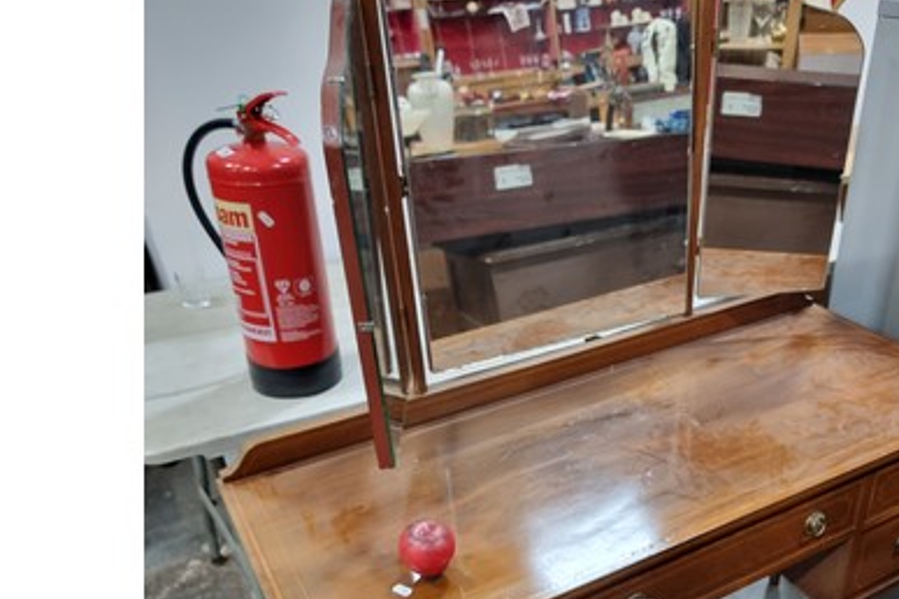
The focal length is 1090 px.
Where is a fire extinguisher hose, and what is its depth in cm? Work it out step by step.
Pixel: (189, 175)
Edge pixels: (203, 124), (219, 251)
Apparent span = √((219 - 203)² + (251 - 124)²) = 128 px
Actual span ≈ 24.8 cm
Depth = focal length × actual span / apparent span = 1090 × 24.8 / 128 = 211.2 cm
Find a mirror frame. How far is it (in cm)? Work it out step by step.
Pixel: (398, 251)
Edge pixels: (337, 210), (821, 289)
Apparent span = √((821 - 337)² + (289 - 210)²) = 490 px
Actual span ≈ 76.5 cm
Depth = focal length × actual span / apparent span = 1090 × 76.5 / 490 = 170.2 cm
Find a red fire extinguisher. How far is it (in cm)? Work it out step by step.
Pixel: (270, 251)
Edge pixels: (238, 107), (303, 393)
Apparent span = √((303 - 238)² + (393 - 107)²) = 293 px
Actual span ≈ 49.3 cm
Depth = focal length × actual span / apparent span = 1090 × 49.3 / 293 = 183.4 cm
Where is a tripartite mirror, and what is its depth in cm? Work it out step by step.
Pixel: (570, 154)
Edge pixels: (342, 247), (853, 38)
Apparent span = √((853 - 342)² + (247 - 38)²) = 552 px
Actual span ≈ 89.5 cm
Depth = focal length × actual span / apparent span = 1090 × 89.5 / 552 = 176.7 cm
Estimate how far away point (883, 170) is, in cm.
213.3
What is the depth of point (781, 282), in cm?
211.4
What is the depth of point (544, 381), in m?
1.909
